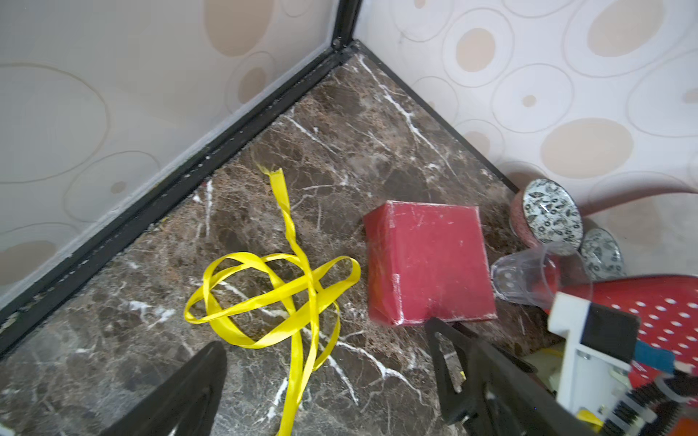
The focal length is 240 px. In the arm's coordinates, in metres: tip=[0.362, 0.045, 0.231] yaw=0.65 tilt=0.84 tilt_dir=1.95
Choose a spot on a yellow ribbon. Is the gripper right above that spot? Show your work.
Yellow ribbon: at (321, 297)
Going straight down, the gripper lands at: (295, 323)
Error right in the picture: about 0.029 m
Error up in the picture: about 0.028 m
Picture right, in the arm's axes = (cos(yaw), sin(yaw)) = (cos(0.65), sin(0.65)) = (0.796, 0.605)
Picture up, in the arm's axes = (-sin(yaw), cos(yaw)) = (-0.605, 0.796)
Move = error right * picture right + error up * picture up = 0.029 * (0.796, 0.605) + 0.028 * (-0.605, 0.796) = (0.006, 0.040) m
New position = tip + move = (0.362, 0.045) + (0.006, 0.040) = (0.368, 0.085) m
Length of the move = sqrt(0.006^2 + 0.040^2) = 0.040 m
Lined up (within 0.02 m)? 0.040 >= 0.02, so no
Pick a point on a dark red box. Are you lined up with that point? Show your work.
Dark red box: at (425, 241)
Going straight down, the gripper lands at: (295, 323)
Error right in the picture: about 0.139 m
Error up in the picture: about 0.085 m
Picture right, in the arm's axes = (cos(yaw), sin(yaw)) = (cos(0.65), sin(0.65)) = (0.796, 0.605)
Picture up, in the arm's axes = (-sin(yaw), cos(yaw)) = (-0.605, 0.796)
Move = error right * picture right + error up * picture up = 0.139 * (0.796, 0.605) + 0.085 * (-0.605, 0.796) = (0.059, 0.152) m
New position = tip + move = (0.362, 0.045) + (0.059, 0.152) = (0.421, 0.197) m
Length of the move = sqrt(0.059^2 + 0.152^2) = 0.163 m
Lined up (within 0.02 m)? 0.163 >= 0.02, so no
